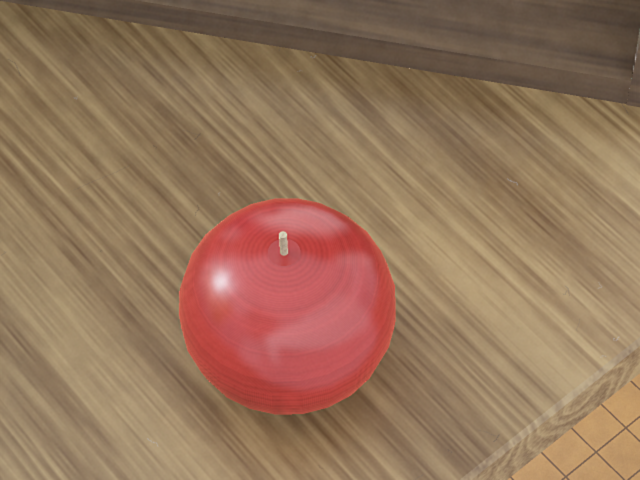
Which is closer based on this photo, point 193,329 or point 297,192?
point 193,329

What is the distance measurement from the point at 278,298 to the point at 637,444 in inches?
41.06

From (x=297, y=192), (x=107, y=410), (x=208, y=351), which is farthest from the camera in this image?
(x=297, y=192)

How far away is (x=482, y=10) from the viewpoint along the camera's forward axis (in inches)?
26.36

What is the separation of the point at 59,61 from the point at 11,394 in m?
0.148

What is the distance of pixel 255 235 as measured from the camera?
1.812ft

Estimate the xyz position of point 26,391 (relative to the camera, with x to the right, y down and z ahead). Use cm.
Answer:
(-10.2, 5.3, 59.7)

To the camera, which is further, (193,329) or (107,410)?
(107,410)

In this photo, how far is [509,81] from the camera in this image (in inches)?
26.20

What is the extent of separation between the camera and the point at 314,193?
64.1cm

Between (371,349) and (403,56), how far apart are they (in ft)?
0.510

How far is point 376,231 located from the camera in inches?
24.84

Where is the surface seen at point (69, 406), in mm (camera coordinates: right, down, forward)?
(-87, 58, 594)

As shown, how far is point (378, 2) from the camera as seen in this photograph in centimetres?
67.3

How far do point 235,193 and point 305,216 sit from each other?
0.088 meters

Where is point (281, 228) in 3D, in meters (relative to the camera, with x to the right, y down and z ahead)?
(-0.012, -0.004, 0.553)

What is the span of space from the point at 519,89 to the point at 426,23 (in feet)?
0.145

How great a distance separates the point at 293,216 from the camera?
0.557 metres

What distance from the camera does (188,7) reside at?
0.673 m

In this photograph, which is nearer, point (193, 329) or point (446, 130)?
point (193, 329)

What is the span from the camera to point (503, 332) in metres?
0.607

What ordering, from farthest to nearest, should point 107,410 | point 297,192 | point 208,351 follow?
point 297,192, point 107,410, point 208,351

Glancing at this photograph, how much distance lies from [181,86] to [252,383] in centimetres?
16.3
